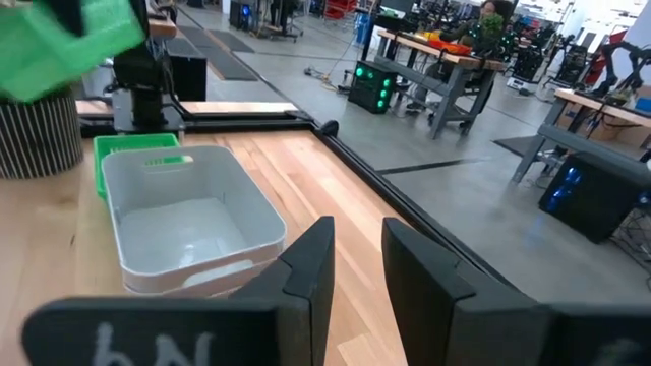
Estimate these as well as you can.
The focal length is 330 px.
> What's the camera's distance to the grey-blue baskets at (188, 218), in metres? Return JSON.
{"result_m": 0.47}
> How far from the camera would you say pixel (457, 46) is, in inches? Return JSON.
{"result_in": 133}
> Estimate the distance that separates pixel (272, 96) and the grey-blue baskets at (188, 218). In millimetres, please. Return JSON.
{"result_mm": 3595}
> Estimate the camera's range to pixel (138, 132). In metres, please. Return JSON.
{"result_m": 0.64}
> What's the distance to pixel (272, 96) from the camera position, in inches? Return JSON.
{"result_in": 153}
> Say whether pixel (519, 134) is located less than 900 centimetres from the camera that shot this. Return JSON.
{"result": true}
